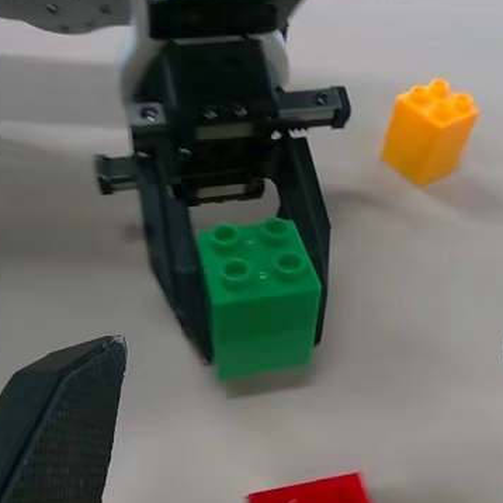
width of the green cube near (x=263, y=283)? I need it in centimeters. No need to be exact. The width of the green cube near (x=263, y=283) is 3cm.
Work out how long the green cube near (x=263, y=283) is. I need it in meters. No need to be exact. The physical length of the green cube near (x=263, y=283) comes to roughly 0.05m.
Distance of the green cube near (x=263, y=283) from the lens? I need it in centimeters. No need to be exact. The range from the camera to the green cube near (x=263, y=283) is 17cm.
